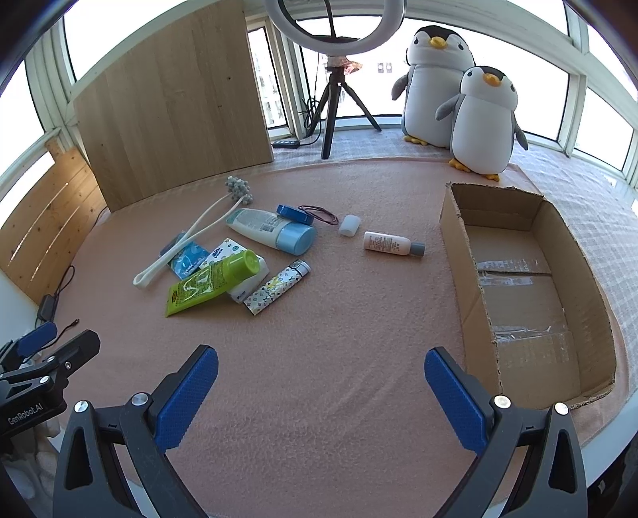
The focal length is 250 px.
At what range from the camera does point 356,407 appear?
0.188 meters

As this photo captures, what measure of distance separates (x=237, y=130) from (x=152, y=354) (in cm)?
44.0

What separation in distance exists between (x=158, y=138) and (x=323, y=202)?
440 mm

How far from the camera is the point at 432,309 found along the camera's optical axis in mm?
231

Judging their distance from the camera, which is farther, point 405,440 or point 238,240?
point 238,240

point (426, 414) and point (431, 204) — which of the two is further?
point (431, 204)

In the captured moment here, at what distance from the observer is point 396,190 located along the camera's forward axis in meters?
0.353

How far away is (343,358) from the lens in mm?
217

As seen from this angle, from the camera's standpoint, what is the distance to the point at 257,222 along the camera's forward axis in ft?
1.018

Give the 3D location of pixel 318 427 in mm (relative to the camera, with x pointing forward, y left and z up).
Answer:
(182, 2, -128)

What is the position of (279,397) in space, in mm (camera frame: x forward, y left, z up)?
(202, 37, -110)

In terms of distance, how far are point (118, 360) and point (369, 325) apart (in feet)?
1.098

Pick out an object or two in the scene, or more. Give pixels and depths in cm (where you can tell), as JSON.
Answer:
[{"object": "hair tie", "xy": [319, 212]}, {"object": "cardboard box", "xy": [471, 266], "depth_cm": 18.5}]

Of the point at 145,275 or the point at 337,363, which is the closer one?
the point at 337,363

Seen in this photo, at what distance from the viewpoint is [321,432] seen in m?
0.178

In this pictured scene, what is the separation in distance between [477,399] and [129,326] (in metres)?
0.395

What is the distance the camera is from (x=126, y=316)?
286mm

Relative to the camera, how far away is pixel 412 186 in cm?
35.6
